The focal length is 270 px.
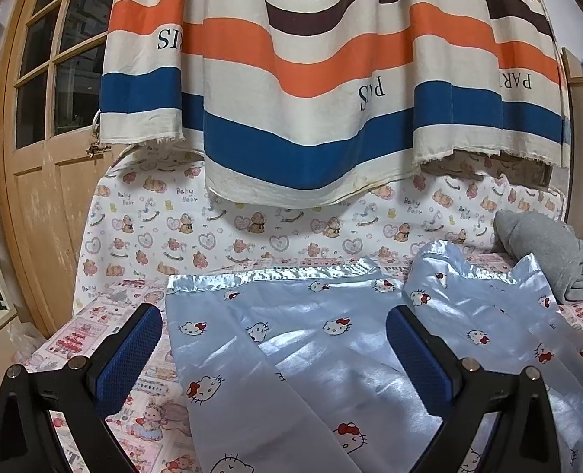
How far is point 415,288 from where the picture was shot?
29.1 centimetres

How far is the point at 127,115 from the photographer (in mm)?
305

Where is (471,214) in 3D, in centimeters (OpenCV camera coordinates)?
(36.1, -4.0, 44.0)

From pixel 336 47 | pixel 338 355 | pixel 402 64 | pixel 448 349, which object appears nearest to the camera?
pixel 448 349

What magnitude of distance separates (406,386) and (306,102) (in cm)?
35.0

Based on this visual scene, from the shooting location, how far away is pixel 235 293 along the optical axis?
31.3 cm

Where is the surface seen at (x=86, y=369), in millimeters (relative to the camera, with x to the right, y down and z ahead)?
(-62, 42, 55)

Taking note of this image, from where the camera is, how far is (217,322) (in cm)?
25.9

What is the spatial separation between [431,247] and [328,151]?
20.8cm

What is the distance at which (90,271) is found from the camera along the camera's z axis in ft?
1.319

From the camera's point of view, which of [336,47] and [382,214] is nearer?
[336,47]

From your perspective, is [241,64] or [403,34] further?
[403,34]

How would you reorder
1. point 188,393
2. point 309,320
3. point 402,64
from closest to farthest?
point 188,393, point 309,320, point 402,64

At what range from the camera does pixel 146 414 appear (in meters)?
0.149

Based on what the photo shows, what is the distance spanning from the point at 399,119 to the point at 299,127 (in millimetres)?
181

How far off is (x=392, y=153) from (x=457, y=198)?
163 mm

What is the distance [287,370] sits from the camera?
0.195m

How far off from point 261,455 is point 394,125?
45.0cm

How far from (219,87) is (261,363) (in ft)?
1.051

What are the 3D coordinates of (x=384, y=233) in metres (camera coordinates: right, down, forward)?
(0.165, -0.005, 0.450)

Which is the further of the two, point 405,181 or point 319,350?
point 405,181

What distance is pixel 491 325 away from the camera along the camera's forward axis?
23.4cm

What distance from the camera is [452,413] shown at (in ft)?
0.166
